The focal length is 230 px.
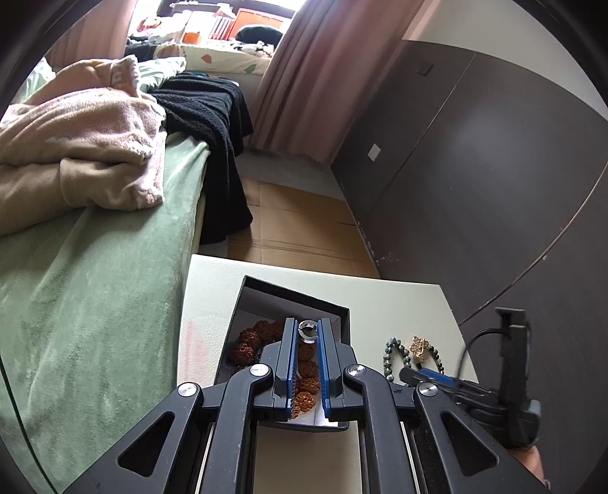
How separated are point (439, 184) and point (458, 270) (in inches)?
14.19

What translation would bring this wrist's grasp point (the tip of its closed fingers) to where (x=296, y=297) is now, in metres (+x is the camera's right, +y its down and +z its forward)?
(-0.008, -0.005, 0.082)

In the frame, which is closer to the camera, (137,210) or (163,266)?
(163,266)

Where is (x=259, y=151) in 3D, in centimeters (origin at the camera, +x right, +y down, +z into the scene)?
(-31.0, -76.4, 142.6)

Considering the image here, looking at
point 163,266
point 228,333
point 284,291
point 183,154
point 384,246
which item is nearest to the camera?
point 228,333

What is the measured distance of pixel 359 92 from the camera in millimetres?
1143

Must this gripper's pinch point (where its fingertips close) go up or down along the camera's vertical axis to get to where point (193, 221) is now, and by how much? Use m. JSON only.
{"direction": "up", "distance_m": 0.107}

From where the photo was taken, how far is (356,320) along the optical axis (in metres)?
0.291

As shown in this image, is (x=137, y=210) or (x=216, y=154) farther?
(x=216, y=154)

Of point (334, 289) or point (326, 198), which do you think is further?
point (326, 198)

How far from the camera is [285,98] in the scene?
1.148 m

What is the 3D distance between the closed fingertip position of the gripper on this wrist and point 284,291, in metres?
0.080

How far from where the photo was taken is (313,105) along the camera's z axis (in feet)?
3.972

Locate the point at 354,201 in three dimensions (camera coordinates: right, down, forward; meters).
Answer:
(0.293, -0.379, 1.347)

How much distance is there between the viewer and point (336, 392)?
2.74 inches

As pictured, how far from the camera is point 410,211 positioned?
94.1 centimetres

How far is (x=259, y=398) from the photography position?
6.6 cm

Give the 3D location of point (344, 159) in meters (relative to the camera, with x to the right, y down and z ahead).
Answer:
(0.268, -0.729, 1.495)

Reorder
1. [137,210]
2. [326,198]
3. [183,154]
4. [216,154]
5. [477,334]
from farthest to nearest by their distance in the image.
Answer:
[326,198], [477,334], [216,154], [183,154], [137,210]

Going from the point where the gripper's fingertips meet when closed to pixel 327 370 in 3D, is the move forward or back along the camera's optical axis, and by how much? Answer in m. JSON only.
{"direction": "back", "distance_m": 0.051}

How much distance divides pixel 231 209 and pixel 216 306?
586mm

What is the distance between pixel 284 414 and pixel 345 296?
0.254m

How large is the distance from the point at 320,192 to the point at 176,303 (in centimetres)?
125.8

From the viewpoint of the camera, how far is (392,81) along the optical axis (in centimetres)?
103.1

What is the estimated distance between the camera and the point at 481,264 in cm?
61.0

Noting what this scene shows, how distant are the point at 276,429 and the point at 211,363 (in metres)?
0.085

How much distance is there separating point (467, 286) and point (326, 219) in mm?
779
